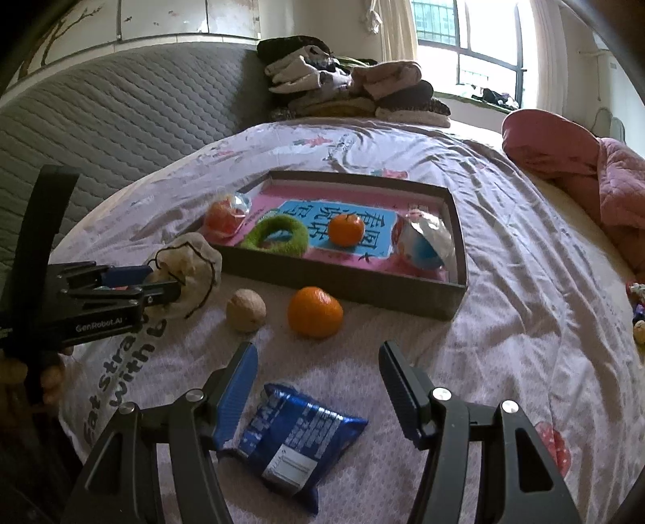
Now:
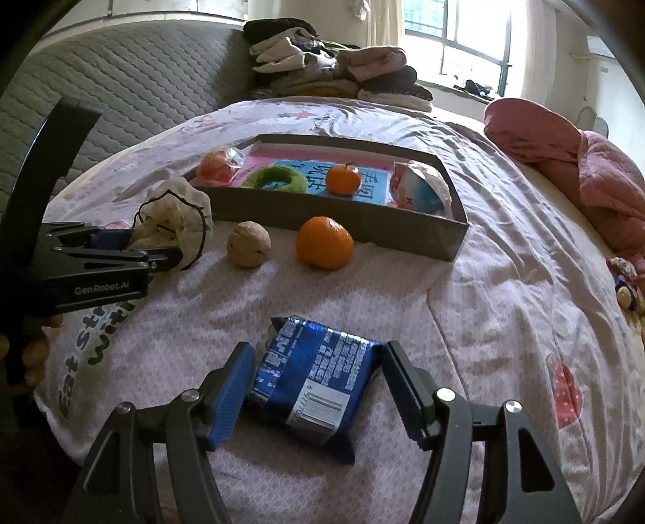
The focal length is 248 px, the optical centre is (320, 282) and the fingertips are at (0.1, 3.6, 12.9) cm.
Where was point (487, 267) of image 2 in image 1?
[486, 328]
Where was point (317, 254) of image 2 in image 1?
[305, 326]
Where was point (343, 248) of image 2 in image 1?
[330, 321]
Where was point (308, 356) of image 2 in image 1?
[286, 426]
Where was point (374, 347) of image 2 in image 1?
[347, 423]
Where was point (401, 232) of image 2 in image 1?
[396, 296]
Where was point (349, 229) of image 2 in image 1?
[341, 295]
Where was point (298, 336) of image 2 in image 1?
[281, 408]
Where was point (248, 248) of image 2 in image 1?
[244, 318]
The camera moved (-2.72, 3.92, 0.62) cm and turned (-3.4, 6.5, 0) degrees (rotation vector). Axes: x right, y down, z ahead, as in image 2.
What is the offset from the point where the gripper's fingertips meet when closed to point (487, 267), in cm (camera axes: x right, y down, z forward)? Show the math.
Same point in image 1: (486, 328)
Lens distortion: too large to triangulate
Depth by eye ≈ 18.0 cm
Right of the camera ≈ 14.6 cm
Down from the camera ≈ -1.3 cm
From the fingertips = (right, down, depth) - fingertips = (14.6, -1.3, 18.0) - (0.1, 3.6, 12.9) = (14.5, -4.9, 5.1) cm
Is that point where the fingertips would close? no
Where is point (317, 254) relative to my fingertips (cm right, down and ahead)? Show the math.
Same point in image 1: (305, 326)
Lens distortion: small
Corrected for the turn = (305, 326) rotated by (3.4, -6.5, 0) degrees = (277, 311)
Shift in y = 311 - 254 = 57 px
Pixels from centre = 311 - 282 = 29 px
Depth = (focal length · move down - pixels from centre · move ahead) / shift = (248 · 3.92 - 29 · 0.62) / 57 = (972.16 - 17.98) / 57 = 954.18 / 57 = 16.7 cm
Right of the camera = (x - centre x) · depth / focal length = (317 - 320) · 16.7 / 248 = -0.2 cm
Down from the camera = (y - centre y) · depth / focal length = (254 - 282) · 16.7 / 248 = -1.9 cm
From the fingertips = (right, down, depth) - fingertips = (-0.2, -1.9, 16.7) - (0.1, 3.6, 12.9) = (-0.3, -5.5, 3.8) cm
Is that point where the fingertips would close? no
